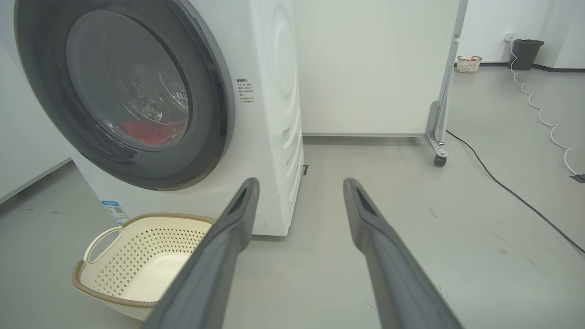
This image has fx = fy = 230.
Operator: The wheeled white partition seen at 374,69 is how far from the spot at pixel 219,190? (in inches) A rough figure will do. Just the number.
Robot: 29
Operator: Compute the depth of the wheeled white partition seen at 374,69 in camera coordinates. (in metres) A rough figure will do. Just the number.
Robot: 0.86
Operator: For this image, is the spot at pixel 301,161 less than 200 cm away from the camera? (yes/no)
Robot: yes
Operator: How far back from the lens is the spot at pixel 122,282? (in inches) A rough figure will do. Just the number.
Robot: 20
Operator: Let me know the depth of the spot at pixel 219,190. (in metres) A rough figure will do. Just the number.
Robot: 0.55
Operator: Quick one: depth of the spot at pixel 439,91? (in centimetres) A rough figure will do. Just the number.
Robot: 87
